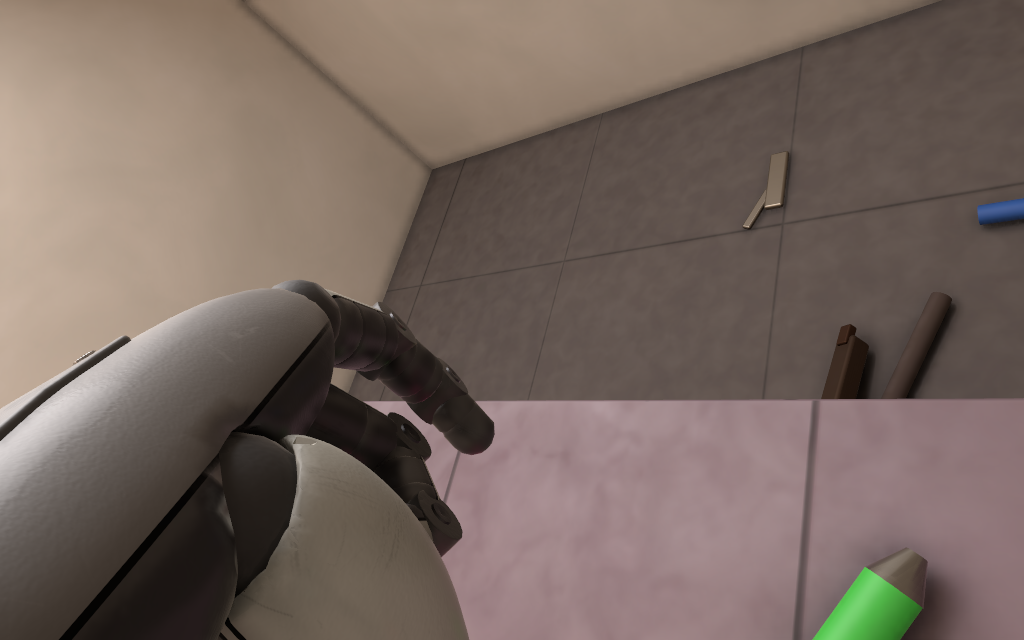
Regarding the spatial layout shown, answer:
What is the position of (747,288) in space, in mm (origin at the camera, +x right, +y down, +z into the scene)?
(425, -57, 1231)

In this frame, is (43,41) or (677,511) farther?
(43,41)

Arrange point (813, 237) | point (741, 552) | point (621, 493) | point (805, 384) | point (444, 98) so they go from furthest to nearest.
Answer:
point (444, 98), point (813, 237), point (805, 384), point (621, 493), point (741, 552)

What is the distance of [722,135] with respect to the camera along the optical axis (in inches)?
57.17

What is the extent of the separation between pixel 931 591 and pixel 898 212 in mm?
1028

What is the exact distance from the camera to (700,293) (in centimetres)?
129.1

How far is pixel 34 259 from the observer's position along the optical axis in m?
1.345

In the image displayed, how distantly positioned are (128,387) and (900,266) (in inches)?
47.26

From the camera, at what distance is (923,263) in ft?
3.459

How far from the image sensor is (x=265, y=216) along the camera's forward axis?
172.8 centimetres

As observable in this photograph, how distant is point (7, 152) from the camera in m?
1.325

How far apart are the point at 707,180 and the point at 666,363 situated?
419mm

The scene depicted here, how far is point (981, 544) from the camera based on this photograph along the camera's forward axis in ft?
0.823

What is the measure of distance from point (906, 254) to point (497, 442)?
925 mm

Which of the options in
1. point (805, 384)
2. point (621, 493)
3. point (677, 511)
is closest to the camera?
point (677, 511)

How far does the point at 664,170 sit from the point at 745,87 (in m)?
0.243

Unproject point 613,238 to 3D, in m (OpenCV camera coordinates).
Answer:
(0.225, -0.181, 1.510)

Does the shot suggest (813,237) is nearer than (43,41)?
Yes

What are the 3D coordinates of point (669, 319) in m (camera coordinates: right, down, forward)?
(0.302, -0.001, 1.308)

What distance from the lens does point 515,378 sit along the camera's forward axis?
1.493m

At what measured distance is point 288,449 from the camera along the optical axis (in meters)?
0.083

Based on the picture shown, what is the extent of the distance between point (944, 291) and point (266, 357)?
3.765 ft

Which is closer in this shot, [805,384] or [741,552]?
[741,552]
